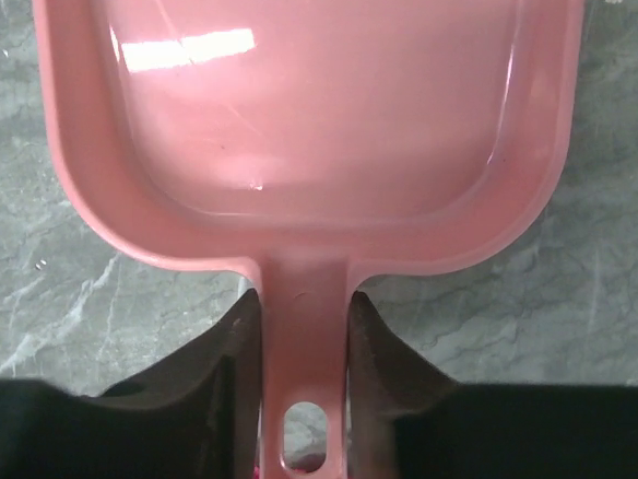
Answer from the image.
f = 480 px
- Looking at this photo, what's the depth of the spot at (167, 377)? Use inches.
- 3.2 in
- Give me the depth of the spot at (113, 138). Use inches.
- 5.7 in
- Which is the more faraway one, the spot at (148, 392) or the spot at (296, 453)?
- the spot at (296, 453)
- How far does the camera sit from the spot at (181, 193)? Use inches.
- 6.1 in
- What depth does the camera see the spot at (57, 92) at? Use inches.
- 5.0 in
- Tell me the distance from the viewpoint to the spot at (465, 244). Use inches.
- 5.3 in
